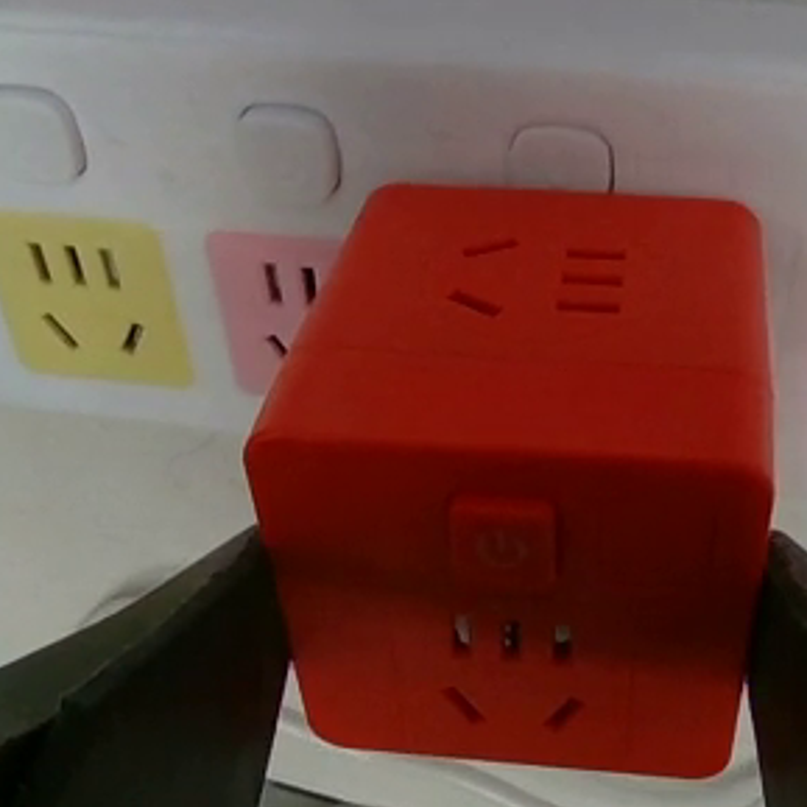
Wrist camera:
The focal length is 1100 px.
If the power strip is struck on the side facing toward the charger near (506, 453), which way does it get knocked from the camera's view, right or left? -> Left
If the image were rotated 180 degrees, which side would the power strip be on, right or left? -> Right
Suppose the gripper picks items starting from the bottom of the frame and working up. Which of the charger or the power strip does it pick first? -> The charger
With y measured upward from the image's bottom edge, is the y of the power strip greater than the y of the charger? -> Yes
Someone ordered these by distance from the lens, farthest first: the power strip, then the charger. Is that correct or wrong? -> Correct
